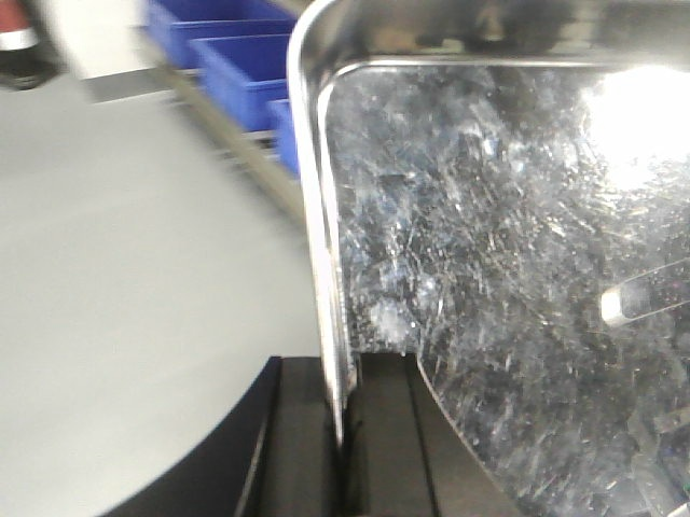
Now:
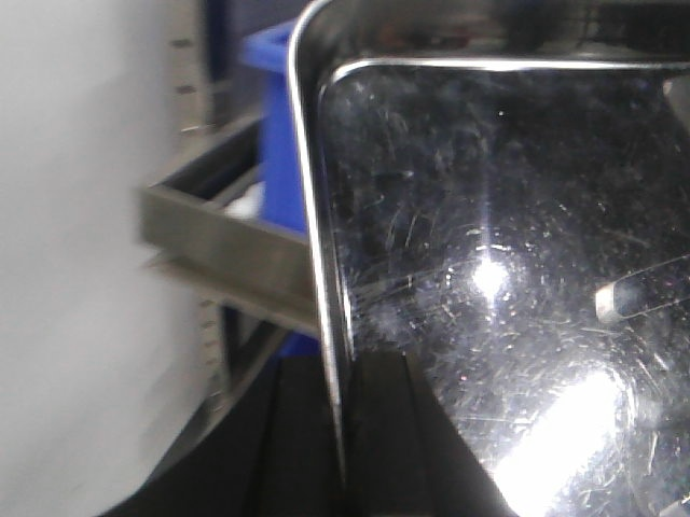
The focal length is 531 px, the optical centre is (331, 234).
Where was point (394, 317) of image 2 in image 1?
[395, 317]
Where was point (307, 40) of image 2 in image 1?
[310, 36]
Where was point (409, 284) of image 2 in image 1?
[410, 286]
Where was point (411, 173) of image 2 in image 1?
[413, 175]
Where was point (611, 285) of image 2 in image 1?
[617, 285]
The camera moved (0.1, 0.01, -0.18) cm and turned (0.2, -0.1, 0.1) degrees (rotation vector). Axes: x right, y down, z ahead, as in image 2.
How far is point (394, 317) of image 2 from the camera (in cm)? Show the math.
Same point in image 1: (395, 317)
Lens distortion: small
Corrected for the turn = (395, 317) rotated by (-0.2, 0.1, -0.1) degrees = (396, 319)
Shift in x = 396 - 394 = 2 px, too small to triangulate
Depth by eye ≈ 14.9 cm
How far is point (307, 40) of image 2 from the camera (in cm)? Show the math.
Same point in image 1: (310, 36)
Lens distortion: small
Corrected for the turn = (310, 36) rotated by (-0.2, 0.1, -0.1) degrees = (311, 38)
Shift in x = 311 - 307 = 4 px, too small to triangulate
Depth by eye ≈ 16.4 cm
